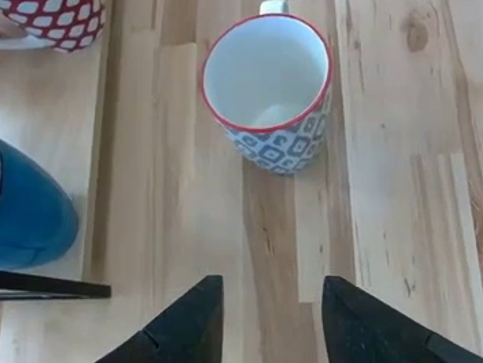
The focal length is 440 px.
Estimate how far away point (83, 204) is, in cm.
35.1
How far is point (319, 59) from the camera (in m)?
0.286
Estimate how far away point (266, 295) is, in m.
0.345
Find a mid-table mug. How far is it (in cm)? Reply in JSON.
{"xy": [270, 95], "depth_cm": 36.0}
